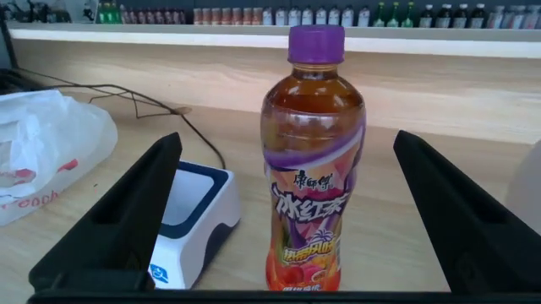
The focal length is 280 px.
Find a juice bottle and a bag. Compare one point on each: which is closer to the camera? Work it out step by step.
Juice bottle: pixel (313, 111), depth ≈ 13.8 cm
Bag: pixel (59, 136), depth ≈ 35.3 cm
Compare the depths: 13.8 < 35.3
Closer to the camera: juice bottle
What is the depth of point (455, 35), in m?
0.384
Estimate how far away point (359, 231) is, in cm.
30.8
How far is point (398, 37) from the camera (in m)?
0.386
